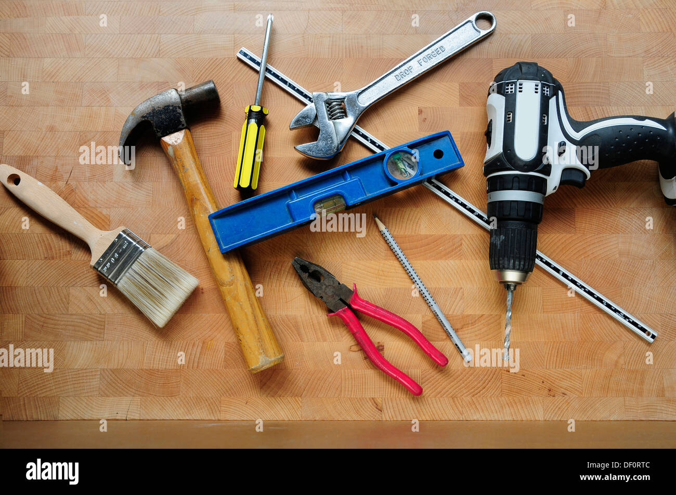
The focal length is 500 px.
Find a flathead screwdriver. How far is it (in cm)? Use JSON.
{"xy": [254, 130], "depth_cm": 49.2}
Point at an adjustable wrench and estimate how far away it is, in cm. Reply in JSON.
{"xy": [360, 100], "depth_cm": 52.0}
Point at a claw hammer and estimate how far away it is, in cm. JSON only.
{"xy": [200, 210], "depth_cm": 50.0}
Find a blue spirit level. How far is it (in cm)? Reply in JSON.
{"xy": [335, 191], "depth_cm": 49.3}
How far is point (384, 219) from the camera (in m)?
0.531
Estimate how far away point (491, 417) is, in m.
0.518
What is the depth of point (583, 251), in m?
0.528
